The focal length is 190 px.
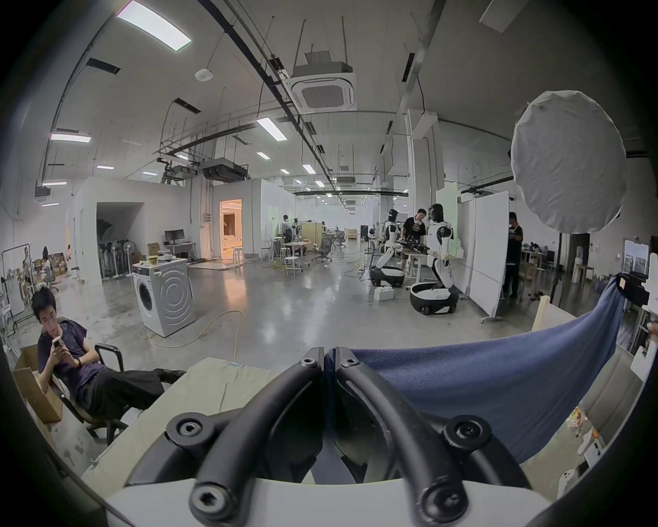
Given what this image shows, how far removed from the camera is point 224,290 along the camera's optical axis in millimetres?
3618

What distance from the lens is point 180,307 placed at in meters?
1.923

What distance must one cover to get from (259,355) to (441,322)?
89.28 inches

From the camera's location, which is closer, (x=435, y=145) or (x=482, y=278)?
(x=482, y=278)

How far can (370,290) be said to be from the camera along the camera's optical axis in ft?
12.148

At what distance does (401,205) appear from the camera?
6.752 meters

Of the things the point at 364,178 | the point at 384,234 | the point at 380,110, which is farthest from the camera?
the point at 364,178

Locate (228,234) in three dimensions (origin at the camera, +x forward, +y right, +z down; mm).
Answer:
(6813, -3888, -1150)

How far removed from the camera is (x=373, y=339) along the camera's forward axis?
203.6 centimetres

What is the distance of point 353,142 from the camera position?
6.261 metres

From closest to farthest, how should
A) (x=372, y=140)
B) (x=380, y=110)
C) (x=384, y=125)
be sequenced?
1. (x=380, y=110)
2. (x=384, y=125)
3. (x=372, y=140)

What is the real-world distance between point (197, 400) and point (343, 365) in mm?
956

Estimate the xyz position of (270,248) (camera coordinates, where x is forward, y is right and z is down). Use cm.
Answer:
(673.6, -209.1, -56.5)

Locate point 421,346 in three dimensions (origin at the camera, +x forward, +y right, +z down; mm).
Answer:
(1821, 980, 873)

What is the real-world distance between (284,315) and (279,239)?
420.9 centimetres

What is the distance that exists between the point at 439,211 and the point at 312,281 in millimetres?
2971

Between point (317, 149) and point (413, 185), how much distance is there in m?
3.931

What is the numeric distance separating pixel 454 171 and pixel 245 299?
741.5 cm

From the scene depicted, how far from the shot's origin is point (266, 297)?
10.956 ft

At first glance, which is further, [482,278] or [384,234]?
[384,234]

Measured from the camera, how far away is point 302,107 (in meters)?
2.599

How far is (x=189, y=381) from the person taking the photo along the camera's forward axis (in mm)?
694

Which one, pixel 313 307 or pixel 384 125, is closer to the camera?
pixel 313 307
